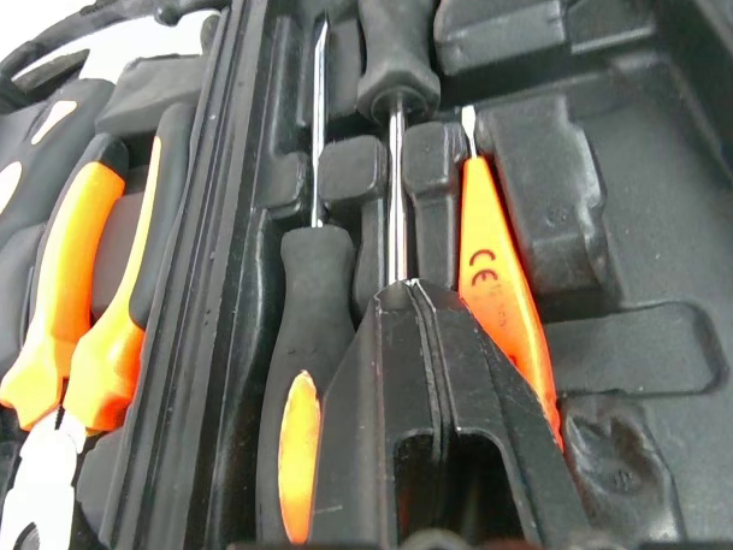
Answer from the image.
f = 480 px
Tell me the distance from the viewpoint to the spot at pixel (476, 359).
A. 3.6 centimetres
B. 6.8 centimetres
B
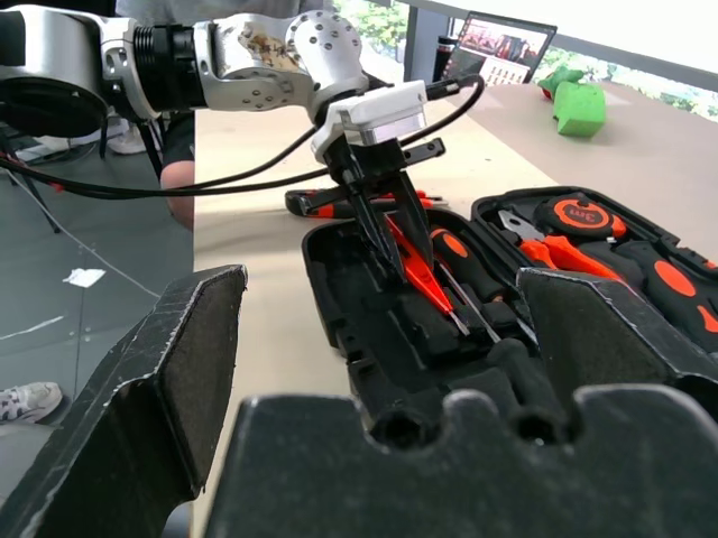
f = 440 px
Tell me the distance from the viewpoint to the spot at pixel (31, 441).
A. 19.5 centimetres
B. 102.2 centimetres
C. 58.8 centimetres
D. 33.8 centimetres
D
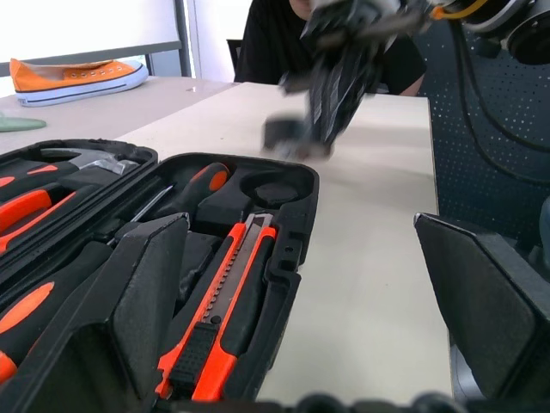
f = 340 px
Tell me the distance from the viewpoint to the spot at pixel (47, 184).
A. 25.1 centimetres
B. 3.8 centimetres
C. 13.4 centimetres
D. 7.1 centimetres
A
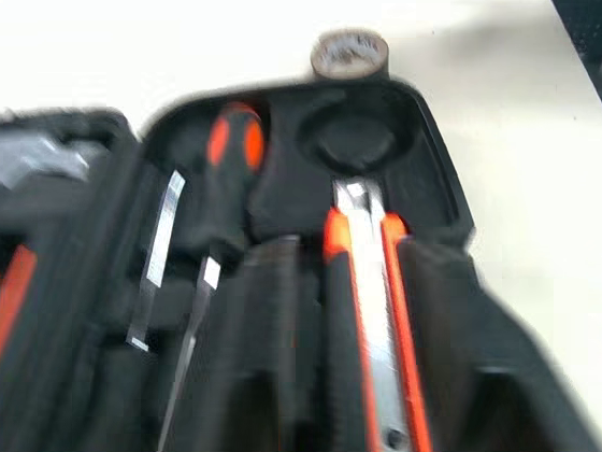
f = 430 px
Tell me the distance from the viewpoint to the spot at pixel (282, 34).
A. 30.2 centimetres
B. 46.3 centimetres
A
